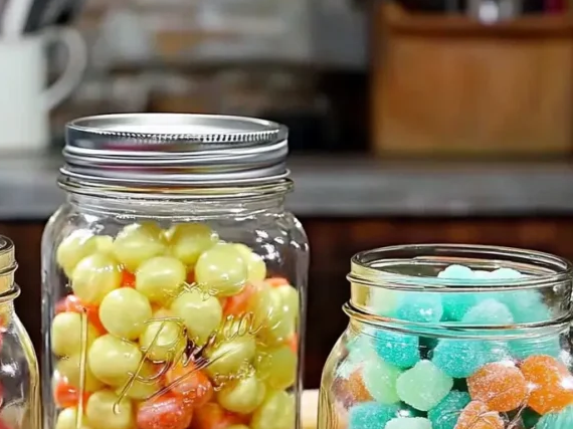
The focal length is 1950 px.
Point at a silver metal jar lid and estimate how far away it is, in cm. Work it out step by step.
Location: (173, 152)
Edge pixels: (63, 152), (285, 152)
Apparent size = 285 - 63 = 222 px
True size ≈ 7.1 cm
Depth = focal length · true size / apparent size = 1950 · 7.1 / 222 = 62.4 cm
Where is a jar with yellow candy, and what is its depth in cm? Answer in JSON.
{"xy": [173, 303], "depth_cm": 61.5}
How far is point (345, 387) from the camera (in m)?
0.587
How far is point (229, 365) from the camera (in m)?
0.622
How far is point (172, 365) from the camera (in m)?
0.618
